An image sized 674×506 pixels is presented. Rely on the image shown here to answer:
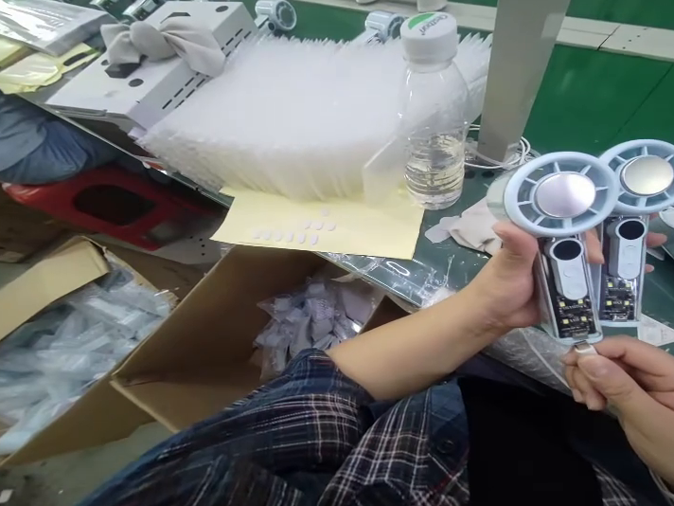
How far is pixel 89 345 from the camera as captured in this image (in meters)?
1.06

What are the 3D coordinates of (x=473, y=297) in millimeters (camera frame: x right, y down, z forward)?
(102, 44, 204)

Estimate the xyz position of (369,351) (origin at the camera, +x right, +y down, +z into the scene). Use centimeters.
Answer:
(3.1, 11.7, 26.7)

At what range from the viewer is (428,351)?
0.23m

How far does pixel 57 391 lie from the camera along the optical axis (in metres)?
1.06

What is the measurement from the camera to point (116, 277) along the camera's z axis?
3.655 ft

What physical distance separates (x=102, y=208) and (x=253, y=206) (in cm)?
127.8

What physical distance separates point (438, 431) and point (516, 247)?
0.16 m

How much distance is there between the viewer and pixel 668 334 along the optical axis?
211 mm

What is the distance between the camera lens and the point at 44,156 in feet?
3.65

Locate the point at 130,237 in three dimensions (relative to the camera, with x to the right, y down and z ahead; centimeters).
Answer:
(-95.2, -9.7, 166.9)

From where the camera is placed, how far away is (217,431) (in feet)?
0.59

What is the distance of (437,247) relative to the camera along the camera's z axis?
32.4cm

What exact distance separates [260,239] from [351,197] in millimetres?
139

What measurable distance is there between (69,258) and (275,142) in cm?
114.3

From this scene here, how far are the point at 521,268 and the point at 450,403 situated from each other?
0.14m

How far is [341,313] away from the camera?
107.0 cm

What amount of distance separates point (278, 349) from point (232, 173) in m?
0.86
